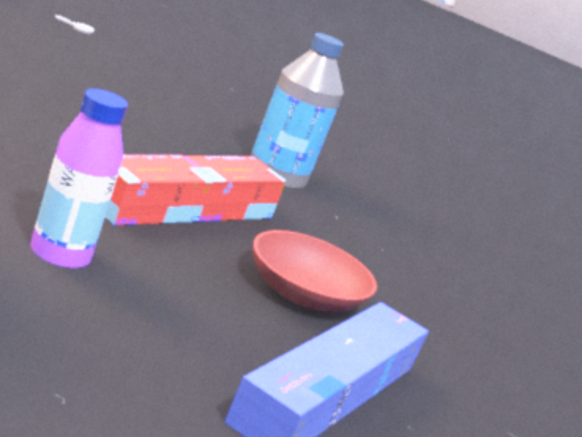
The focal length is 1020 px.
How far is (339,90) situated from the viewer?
3.361ft

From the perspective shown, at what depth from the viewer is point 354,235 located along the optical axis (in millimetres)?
988

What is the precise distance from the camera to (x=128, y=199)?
2.668ft

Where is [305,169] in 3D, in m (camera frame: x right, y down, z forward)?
(0.014, -0.050, 1.045)

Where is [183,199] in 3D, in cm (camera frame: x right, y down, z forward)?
(-9.0, -1.6, 85.7)

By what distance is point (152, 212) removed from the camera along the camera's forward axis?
2.754ft

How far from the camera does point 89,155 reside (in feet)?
2.28

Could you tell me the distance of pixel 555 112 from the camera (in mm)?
1909

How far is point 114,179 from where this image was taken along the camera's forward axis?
0.72 m

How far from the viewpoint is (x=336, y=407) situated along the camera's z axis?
65.3 centimetres

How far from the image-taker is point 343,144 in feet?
4.10
